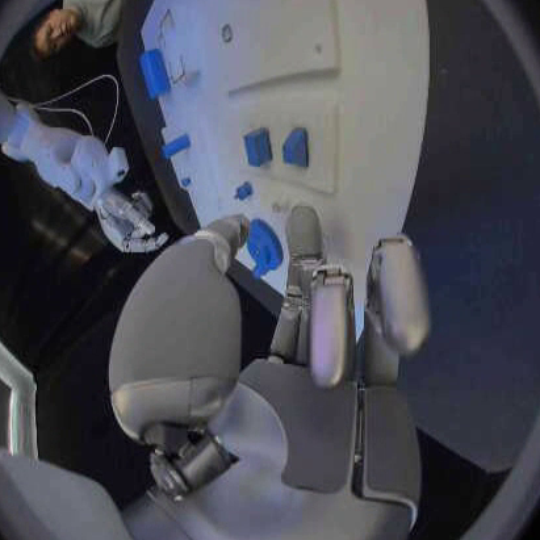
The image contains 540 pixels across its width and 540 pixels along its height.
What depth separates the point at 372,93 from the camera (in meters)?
0.072

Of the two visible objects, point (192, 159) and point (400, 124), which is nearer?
point (400, 124)

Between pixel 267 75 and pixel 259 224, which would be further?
pixel 259 224

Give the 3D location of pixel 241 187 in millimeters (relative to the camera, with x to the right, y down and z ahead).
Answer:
(-33, -75, 190)

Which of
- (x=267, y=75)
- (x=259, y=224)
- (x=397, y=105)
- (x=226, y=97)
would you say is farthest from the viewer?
(x=259, y=224)

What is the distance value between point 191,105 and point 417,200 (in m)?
0.259

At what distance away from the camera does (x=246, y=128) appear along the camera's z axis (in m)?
0.142

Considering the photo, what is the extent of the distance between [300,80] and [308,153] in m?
0.043

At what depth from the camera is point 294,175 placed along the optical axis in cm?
13.5

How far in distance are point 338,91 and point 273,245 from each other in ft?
0.470

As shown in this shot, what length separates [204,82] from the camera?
0.144 meters

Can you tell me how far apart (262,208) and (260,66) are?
0.121 meters

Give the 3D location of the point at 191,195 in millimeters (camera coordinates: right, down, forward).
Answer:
(-165, -125, 336)

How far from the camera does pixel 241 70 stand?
106 millimetres

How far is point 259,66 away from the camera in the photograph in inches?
3.78

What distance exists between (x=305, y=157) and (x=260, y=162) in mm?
38

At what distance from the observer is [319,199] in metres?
0.140

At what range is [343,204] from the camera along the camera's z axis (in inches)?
5.02

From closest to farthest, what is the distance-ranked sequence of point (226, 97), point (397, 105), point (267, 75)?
point (397, 105) < point (267, 75) < point (226, 97)

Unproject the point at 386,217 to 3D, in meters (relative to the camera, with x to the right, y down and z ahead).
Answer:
(0.083, -0.029, 0.107)

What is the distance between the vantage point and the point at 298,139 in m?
0.103

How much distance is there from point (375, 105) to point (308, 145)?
0.051 m

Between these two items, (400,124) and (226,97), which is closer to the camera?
(400,124)
